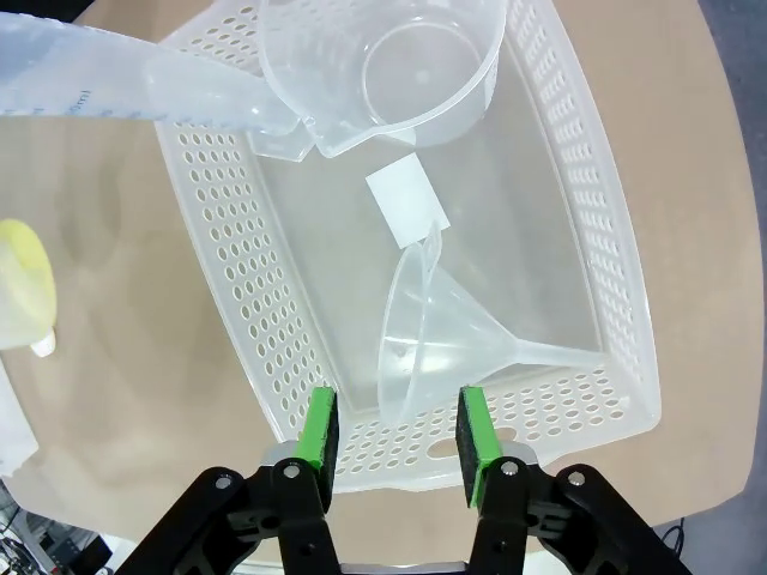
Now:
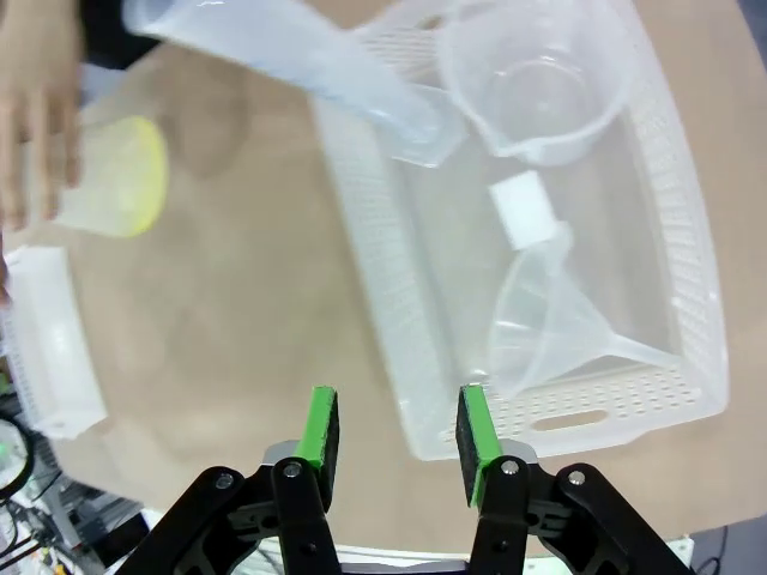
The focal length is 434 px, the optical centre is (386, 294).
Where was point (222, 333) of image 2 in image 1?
[119, 359]
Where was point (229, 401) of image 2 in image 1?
[139, 428]
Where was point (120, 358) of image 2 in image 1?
[39, 389]
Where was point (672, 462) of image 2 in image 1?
[610, 466]
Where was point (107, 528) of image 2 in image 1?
[78, 548]
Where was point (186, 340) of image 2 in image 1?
[90, 368]
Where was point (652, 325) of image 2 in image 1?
[570, 320]
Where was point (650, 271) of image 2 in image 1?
[563, 259]
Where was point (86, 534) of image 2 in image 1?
[60, 557]
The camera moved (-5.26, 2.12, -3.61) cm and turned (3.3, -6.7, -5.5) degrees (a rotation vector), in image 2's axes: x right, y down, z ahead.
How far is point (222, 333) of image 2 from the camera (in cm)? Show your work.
In image 1: (119, 359)
Lens distortion: too large to triangulate
Depth by eye ≈ 42.6 cm
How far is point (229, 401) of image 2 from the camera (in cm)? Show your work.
In image 1: (139, 428)
Lens distortion: too large to triangulate
Depth by eye ≈ 44.1 cm
